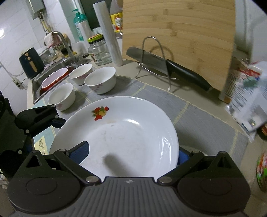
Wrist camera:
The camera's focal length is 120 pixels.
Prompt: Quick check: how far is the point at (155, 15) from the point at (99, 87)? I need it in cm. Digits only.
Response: 27.1

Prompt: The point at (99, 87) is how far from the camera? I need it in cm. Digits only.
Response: 35.5

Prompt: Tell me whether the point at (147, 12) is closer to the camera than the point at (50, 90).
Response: Yes.

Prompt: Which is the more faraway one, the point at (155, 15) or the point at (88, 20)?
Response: point at (88, 20)

